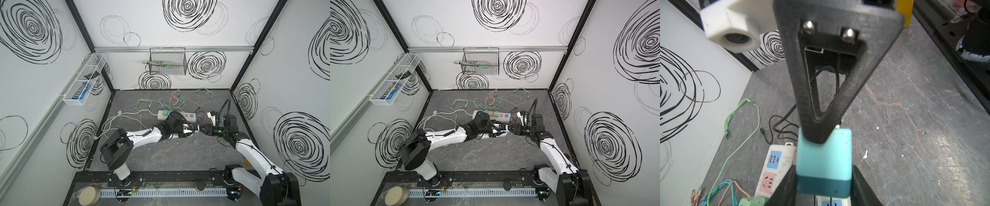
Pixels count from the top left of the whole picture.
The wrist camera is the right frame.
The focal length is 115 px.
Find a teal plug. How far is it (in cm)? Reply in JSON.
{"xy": [823, 156], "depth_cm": 7.9}
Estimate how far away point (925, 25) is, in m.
0.29
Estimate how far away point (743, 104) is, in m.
0.50
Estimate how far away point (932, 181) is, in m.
0.17
